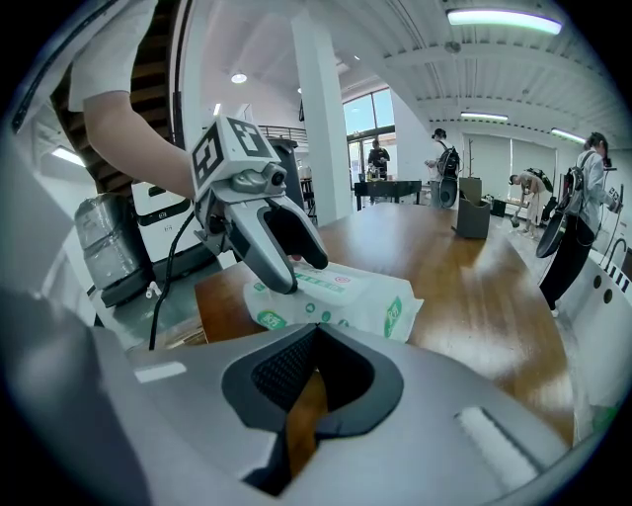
Between the spot at pixel [292, 180] and the spot at pixel [327, 164], which is nearer the lens? Reply in plain English. The closer one is the spot at pixel [327, 164].
How far is the spot at pixel [292, 180] to the spot at pixel [259, 248]? In m, please. Reply in plain English. The distance is about 1.332 m.
Range to the spot at pixel [279, 122]? In m, please. Reply in plain English. 4.526 m from the camera.
distance camera the spot at pixel [266, 178]
In m, please. Reply in plain English. I'd estimate 0.156 m.
